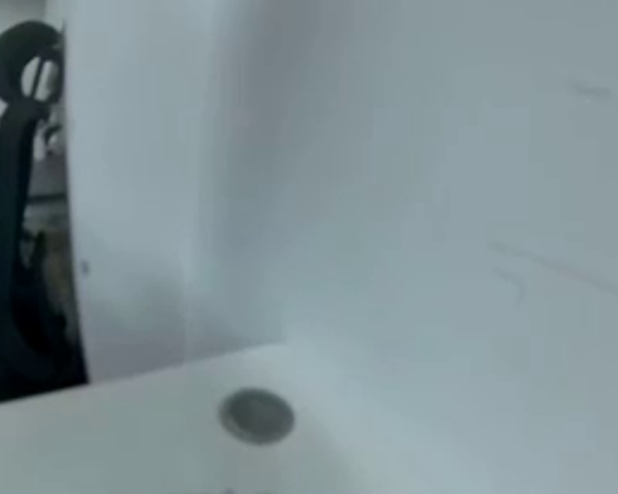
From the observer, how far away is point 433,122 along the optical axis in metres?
0.27

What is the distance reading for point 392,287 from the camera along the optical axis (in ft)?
0.98

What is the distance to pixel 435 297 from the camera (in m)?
0.27

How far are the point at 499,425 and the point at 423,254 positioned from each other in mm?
135

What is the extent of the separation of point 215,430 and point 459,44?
342 mm

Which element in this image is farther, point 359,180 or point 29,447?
point 359,180

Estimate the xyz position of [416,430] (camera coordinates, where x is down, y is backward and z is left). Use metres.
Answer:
(0.148, -0.275, -0.095)

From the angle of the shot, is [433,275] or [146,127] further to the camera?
[146,127]

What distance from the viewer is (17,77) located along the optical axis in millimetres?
525

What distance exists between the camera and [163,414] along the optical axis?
0.860 ft

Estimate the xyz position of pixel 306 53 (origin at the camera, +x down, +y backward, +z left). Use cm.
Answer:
(-19.7, -36.2, -0.3)

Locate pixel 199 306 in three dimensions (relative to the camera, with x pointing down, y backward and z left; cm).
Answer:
(10.2, -60.8, 19.3)

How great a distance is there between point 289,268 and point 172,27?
39.5 cm

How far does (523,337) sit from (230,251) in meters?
0.39

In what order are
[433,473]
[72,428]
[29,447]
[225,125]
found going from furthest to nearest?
[225,125]
[433,473]
[72,428]
[29,447]

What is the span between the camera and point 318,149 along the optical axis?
360 millimetres

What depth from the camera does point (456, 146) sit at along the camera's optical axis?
0.25 m

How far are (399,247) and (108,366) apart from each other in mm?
577

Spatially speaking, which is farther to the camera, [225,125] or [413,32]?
[225,125]

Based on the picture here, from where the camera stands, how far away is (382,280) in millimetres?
307

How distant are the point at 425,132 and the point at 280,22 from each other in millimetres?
232

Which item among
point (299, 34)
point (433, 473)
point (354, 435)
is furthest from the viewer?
point (299, 34)

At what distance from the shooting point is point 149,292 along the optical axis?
588 millimetres
